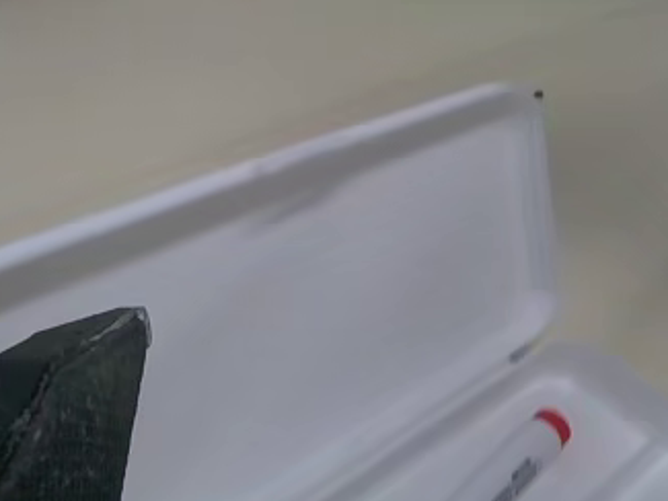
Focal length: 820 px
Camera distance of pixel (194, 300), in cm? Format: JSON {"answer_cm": 19.3}
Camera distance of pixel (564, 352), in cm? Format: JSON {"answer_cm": 29.1}
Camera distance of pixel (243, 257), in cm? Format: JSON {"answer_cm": 20.0}
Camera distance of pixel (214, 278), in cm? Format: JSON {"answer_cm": 19.6}
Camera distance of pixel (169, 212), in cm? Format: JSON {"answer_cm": 18.0}
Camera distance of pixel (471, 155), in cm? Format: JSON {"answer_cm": 25.1}
